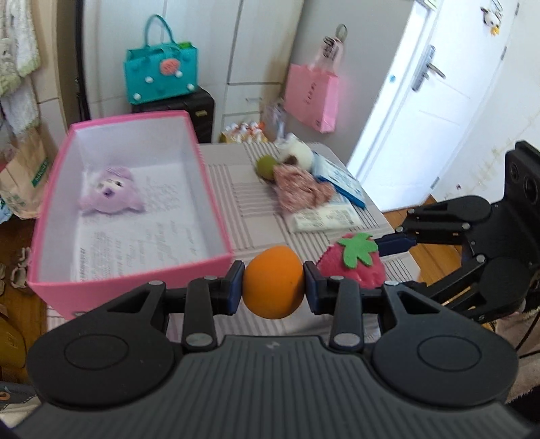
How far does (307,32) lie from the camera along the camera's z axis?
3.485 feet

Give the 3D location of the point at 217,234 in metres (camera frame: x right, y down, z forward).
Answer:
(-0.056, 0.027, 0.255)

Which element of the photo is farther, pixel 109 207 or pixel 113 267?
pixel 109 207

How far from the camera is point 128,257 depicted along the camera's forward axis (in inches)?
11.51

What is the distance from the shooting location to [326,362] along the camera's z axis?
0.049 meters

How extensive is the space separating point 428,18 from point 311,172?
813mm

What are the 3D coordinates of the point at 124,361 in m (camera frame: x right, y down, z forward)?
(-0.036, 0.037, 0.045)

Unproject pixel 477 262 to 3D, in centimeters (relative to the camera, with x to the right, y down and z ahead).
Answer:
(14.9, 3.9, 13.4)

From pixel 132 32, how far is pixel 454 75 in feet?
4.736

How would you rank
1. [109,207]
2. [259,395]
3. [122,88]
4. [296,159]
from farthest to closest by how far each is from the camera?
[122,88], [296,159], [109,207], [259,395]

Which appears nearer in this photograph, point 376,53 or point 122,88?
point 376,53

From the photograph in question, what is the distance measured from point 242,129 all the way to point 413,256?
126.8cm

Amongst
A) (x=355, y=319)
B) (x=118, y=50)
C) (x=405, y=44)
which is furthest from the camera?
(x=118, y=50)

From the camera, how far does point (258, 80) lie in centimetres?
123.9

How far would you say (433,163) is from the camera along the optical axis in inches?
52.31

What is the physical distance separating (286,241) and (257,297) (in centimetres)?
25.0

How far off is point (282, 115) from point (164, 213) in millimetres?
1129

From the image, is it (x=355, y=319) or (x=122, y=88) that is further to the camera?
(x=122, y=88)

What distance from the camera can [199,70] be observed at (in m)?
1.032

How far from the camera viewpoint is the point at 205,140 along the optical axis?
109.5 cm

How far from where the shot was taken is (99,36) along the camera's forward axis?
648mm

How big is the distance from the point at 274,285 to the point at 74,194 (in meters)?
0.351

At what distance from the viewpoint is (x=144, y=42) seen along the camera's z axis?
779mm
